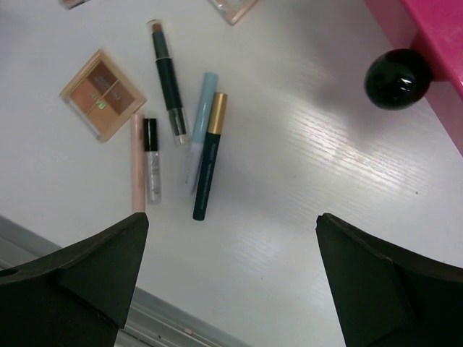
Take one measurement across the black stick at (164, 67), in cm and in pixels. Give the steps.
Real size ≈ 12.4 cm
Opposite edges: (154, 20), (182, 143)
Size in pixels = √((182 − 154)² + (143 − 20)²) = 126 px
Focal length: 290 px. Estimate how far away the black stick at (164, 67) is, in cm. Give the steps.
Depth = focal length × real size / size in pixels = 290 × 12.4 / 126 = 28.5 cm
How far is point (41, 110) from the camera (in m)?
0.312
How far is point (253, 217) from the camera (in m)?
0.301
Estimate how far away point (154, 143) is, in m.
0.294
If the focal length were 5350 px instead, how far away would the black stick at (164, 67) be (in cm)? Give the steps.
Depth = focal length × real size / size in pixels = 5350 × 12.4 / 126 = 526.5 cm
